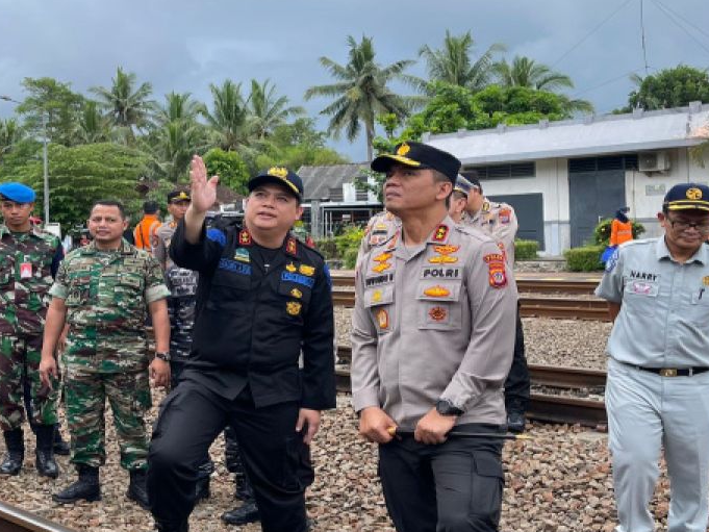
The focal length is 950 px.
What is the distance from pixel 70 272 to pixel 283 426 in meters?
2.12

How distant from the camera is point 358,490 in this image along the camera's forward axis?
598cm

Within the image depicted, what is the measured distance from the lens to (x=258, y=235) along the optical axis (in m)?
4.06

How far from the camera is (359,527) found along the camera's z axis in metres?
5.41

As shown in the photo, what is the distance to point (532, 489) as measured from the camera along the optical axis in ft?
19.5

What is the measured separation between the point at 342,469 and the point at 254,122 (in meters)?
51.9

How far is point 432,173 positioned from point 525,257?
2860cm

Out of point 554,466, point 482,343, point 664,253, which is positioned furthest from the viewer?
point 554,466

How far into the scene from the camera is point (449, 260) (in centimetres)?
347

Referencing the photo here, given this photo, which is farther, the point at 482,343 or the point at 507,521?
the point at 507,521

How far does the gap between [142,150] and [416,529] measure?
51.6 metres

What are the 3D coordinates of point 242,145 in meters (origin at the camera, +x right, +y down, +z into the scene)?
(-6.52, -7.00, 54.72)

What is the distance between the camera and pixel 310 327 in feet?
13.7

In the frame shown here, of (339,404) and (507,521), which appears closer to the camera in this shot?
(507,521)

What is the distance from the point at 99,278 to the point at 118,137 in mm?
51651

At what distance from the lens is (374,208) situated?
155 feet

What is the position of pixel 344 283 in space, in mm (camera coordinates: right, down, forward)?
(-256, 406, 22144)

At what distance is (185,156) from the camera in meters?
50.5

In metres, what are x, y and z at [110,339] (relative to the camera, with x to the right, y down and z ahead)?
(-1.41, 0.43, 5.44)

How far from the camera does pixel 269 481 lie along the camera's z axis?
4022 mm

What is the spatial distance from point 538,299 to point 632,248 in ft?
35.4

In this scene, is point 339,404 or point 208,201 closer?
point 208,201

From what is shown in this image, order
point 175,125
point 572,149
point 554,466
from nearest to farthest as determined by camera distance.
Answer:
point 554,466 < point 572,149 < point 175,125
